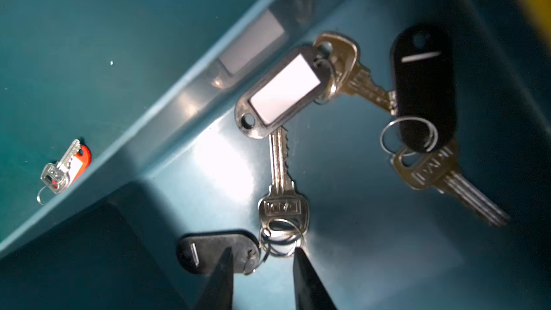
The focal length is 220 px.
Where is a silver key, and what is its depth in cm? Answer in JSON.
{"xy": [283, 208], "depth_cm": 10.9}
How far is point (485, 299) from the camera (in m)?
0.100
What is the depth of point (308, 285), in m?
0.075
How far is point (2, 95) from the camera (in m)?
0.199
